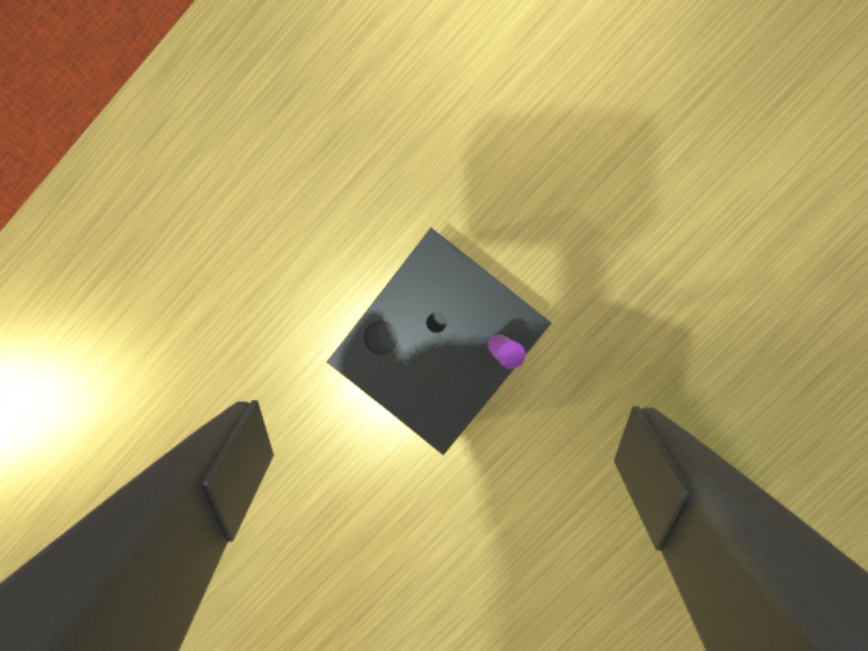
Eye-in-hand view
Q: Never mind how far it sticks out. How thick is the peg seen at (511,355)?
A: 1.0 cm.
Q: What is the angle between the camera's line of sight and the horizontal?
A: 86°.
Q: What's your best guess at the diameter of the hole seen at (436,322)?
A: 0.9 cm.
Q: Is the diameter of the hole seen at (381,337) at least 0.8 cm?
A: Yes.
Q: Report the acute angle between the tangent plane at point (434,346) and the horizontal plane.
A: 0°.
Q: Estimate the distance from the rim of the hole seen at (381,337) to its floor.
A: 0.4 cm.
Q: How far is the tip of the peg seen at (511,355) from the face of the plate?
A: 3.6 cm.
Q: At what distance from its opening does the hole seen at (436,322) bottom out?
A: 1.8 cm.
